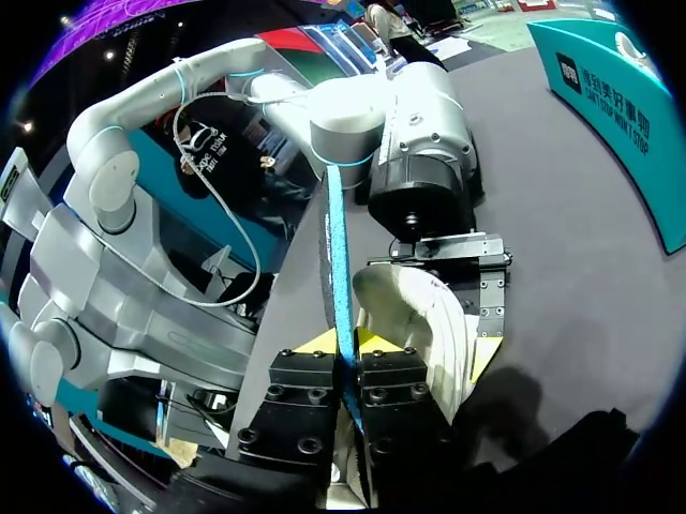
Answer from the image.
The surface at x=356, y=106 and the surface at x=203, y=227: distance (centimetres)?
222.1
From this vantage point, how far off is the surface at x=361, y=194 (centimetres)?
42.5
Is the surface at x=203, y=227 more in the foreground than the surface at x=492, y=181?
nope
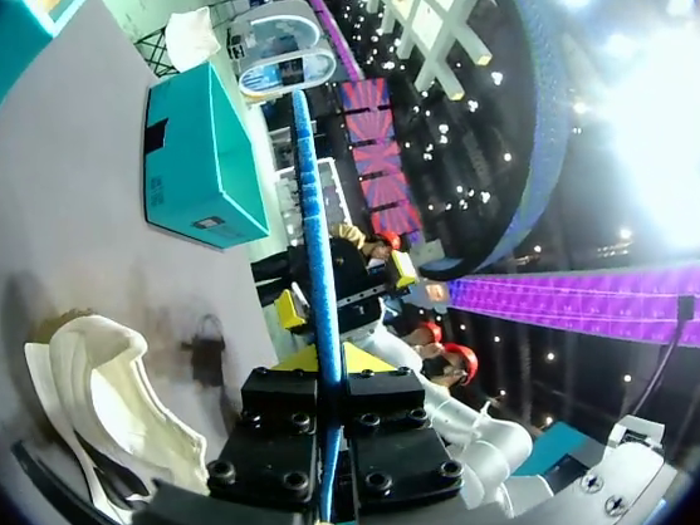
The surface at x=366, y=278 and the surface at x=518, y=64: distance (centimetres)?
531.2
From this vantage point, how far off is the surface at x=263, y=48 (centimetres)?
420.4
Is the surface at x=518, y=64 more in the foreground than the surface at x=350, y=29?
yep
